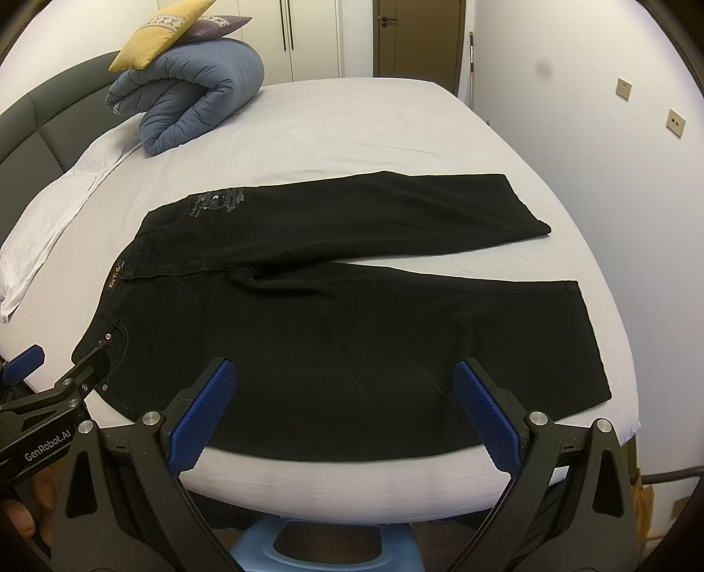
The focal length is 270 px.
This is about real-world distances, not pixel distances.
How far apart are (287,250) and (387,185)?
0.269 metres

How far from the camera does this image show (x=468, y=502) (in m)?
0.221

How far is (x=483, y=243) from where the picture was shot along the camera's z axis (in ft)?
1.479

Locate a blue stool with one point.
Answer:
(325, 546)

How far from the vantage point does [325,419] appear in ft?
0.955

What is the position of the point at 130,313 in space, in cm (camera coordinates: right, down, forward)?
(-39.5, 4.9, 38.1)

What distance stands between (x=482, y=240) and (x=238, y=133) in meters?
0.926

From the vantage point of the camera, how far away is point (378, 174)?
1.895 feet

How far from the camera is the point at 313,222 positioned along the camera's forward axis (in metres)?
0.491

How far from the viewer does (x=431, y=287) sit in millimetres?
397

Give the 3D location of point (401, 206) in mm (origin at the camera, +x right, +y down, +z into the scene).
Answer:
(110, -158, 510)

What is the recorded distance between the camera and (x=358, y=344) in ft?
1.148

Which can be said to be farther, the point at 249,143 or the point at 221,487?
the point at 249,143

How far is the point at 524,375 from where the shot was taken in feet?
0.984

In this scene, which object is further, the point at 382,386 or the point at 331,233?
the point at 331,233

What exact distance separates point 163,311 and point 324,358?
0.292 m

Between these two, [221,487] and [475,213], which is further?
[475,213]

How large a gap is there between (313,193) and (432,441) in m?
0.504
